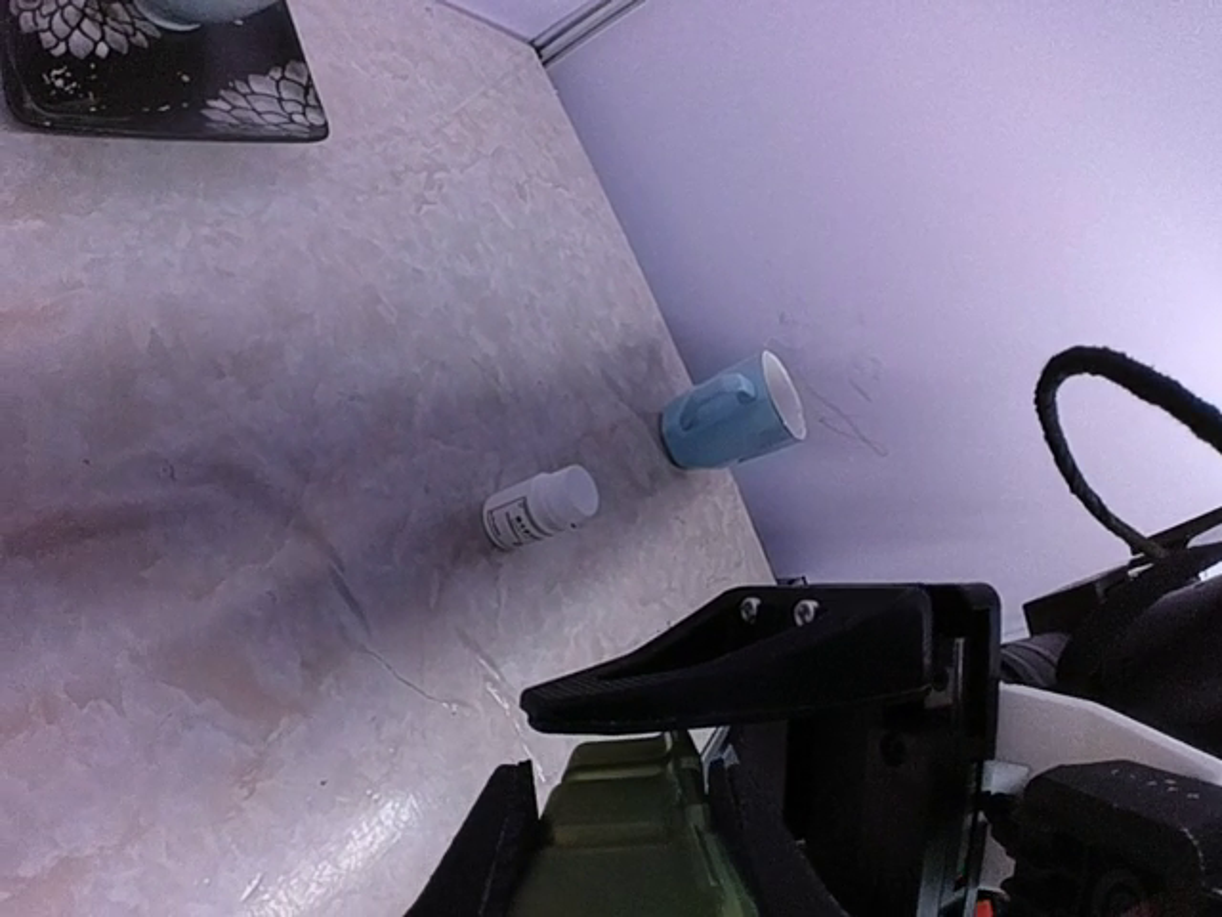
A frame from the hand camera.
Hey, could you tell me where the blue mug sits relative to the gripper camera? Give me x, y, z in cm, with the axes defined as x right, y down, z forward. (10.2, -3.6, 53.7)
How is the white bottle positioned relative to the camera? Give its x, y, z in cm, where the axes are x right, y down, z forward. (-3.4, 2.4, 35.1)
